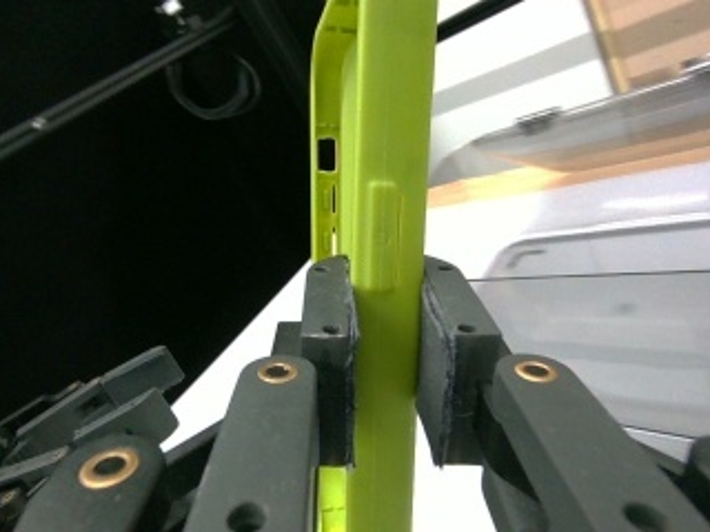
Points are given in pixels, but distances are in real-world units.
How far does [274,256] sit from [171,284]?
37.4 centimetres

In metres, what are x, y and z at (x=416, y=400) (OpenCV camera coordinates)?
(0.012, 0.026, 0.093)

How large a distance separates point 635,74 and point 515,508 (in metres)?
1.505

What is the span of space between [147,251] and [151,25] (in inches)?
24.07

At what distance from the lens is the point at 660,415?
0.749 feet

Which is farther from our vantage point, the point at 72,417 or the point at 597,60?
the point at 597,60

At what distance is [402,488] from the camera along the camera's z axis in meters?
0.095

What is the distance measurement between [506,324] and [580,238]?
9.7 cm

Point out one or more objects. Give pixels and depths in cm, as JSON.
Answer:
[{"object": "case", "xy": [384, 167], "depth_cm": 8.3}]

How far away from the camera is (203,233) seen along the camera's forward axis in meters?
1.373

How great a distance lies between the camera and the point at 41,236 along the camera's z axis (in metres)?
1.028

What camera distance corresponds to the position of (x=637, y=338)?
27.1 cm

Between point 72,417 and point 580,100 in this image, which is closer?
point 72,417

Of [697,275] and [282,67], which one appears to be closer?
[697,275]

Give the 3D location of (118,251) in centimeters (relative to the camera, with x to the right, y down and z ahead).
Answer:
(-58.5, -3.6, 117.1)

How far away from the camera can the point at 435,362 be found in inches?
3.24

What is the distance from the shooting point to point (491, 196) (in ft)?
1.656

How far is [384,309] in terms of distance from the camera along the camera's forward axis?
9.0cm
